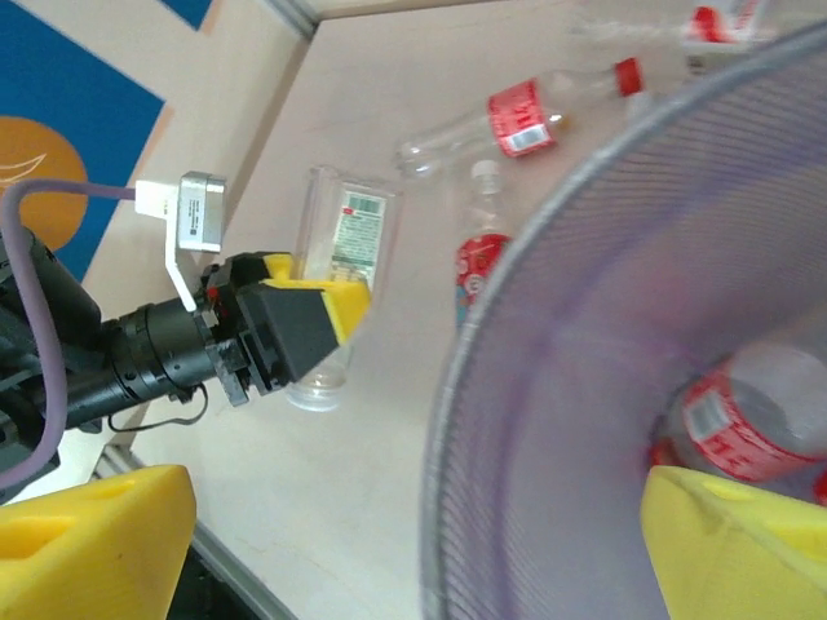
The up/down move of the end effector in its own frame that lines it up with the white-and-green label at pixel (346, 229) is 1 inch down.
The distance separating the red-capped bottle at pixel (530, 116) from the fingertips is 17 inches.
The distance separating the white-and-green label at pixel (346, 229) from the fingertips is 9 inches.
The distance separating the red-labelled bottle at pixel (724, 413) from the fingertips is 9 inches.
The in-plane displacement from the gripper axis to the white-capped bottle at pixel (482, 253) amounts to 2 inches right and 3 inches down.
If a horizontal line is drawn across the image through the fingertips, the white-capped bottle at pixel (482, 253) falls above it.
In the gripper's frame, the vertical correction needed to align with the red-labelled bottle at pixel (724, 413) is 3 inches down.
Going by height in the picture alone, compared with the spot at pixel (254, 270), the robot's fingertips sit lower.
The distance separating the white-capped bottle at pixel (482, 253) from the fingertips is 14 inches.
